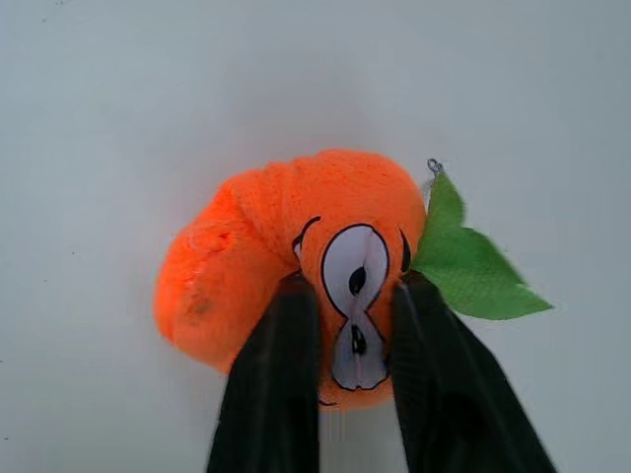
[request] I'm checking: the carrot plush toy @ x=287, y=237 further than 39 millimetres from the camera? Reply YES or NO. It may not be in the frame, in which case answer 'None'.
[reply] YES
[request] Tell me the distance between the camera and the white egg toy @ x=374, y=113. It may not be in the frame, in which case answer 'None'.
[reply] None
